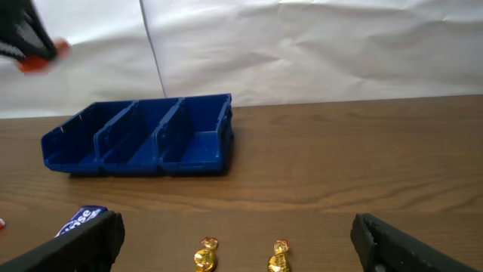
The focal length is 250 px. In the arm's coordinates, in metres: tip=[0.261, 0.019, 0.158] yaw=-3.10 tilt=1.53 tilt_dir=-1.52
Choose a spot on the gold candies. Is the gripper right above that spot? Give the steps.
Gold candies: pixel (205, 253)
Going straight down, the gripper lands: below the picture
Gap right in the picture ≈ -0.057 m
Gap up in the picture ≈ 0.094 m
Picture right, in the arm's axes = (cos(yaw), sin(yaw)) = (cos(-3.10), sin(-3.10)) = (-0.999, -0.042)
Picture up, in the arm's axes = (-sin(yaw), cos(yaw)) = (0.042, -0.999)
Move = gap right * picture right + gap up * picture up = -0.057 * (-0.999, -0.042) + 0.094 * (0.042, -0.999) = (0.061, -0.092) m
Goal = tip + move = (0.261, 0.019) + (0.061, -0.092) = (0.322, -0.073) m
Length of the move = sqrt(0.061^2 + (-0.092)^2) = 0.110 m
Lined up (within 0.02 m)? 0.110 >= 0.02, so no
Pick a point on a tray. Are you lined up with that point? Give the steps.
Tray: pixel (144, 154)
Going straight down, the gripper lands: below the picture
Gap right in the picture ≈ -0.206 m
Gap up in the picture ≈ 0.311 m
Picture right, in the arm's axes = (cos(yaw), sin(yaw)) = (cos(-3.10), sin(-3.10)) = (-0.999, -0.042)
Picture up, in the arm's axes = (-sin(yaw), cos(yaw)) = (0.042, -0.999)
Move = gap right * picture right + gap up * picture up = -0.206 * (-0.999, -0.042) + 0.311 * (0.042, -0.999) = (0.219, -0.302) m
Goal = tip + move = (0.261, 0.019) + (0.219, -0.302) = (0.480, -0.283) m
Length of the move = sqrt(0.219^2 + (-0.302)^2) = 0.373 m
Lined up (within 0.02 m)? 0.373 >= 0.02, so no
